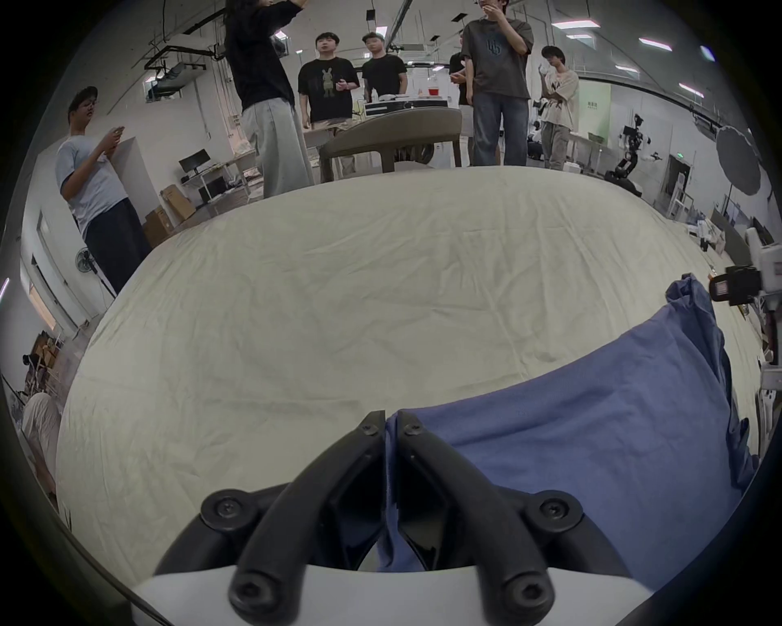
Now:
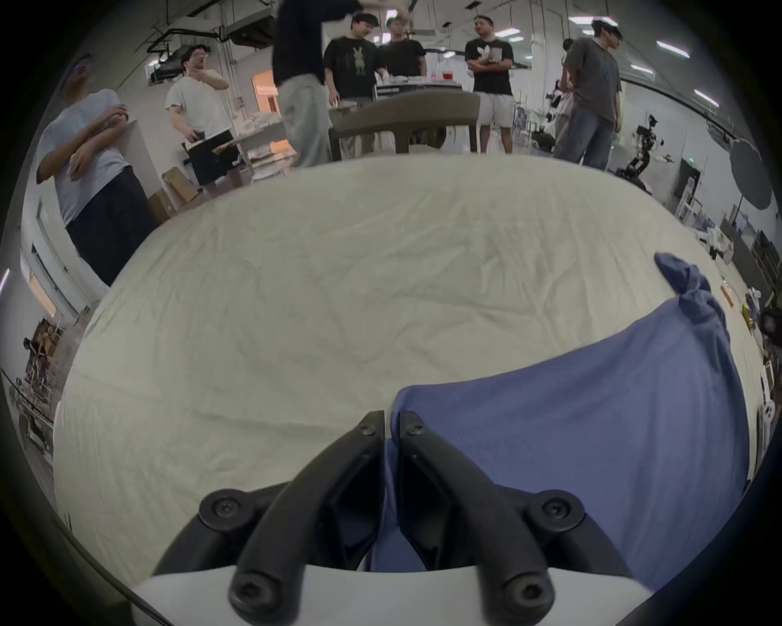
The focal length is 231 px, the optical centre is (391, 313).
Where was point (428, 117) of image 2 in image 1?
[410, 135]
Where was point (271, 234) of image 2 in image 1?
[264, 251]
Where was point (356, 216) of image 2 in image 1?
[338, 233]
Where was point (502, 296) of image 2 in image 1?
[458, 296]
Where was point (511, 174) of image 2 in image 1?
[486, 186]
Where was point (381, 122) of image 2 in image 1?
[367, 142]
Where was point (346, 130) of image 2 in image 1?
[337, 150]
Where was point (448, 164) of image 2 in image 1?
[425, 180]
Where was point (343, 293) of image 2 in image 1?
[323, 299]
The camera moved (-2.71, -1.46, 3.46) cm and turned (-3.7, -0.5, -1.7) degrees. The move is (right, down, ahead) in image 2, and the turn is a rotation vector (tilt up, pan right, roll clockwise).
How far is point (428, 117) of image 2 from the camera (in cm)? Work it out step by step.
Same point in image 1: (410, 135)
Lens distortion: too large to triangulate
Depth ≈ 57.1 cm
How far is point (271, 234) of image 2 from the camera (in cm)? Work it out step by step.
Same point in image 1: (264, 251)
Lens distortion: too large to triangulate
Depth ≈ 28.9 cm
